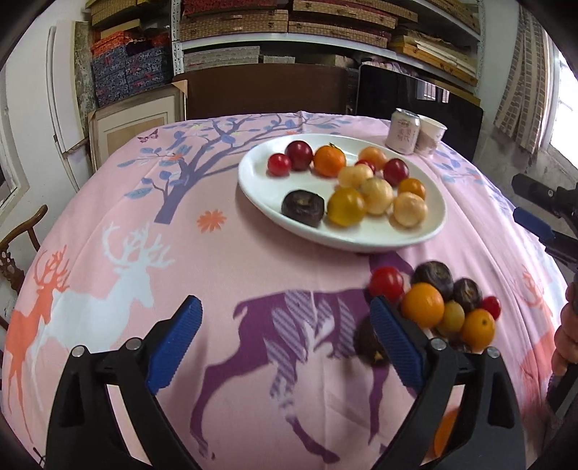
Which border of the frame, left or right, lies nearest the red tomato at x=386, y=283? Right.
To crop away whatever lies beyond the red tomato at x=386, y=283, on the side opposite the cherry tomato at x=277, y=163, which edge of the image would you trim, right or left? Right.
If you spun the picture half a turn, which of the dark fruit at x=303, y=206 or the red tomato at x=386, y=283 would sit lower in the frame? The dark fruit.
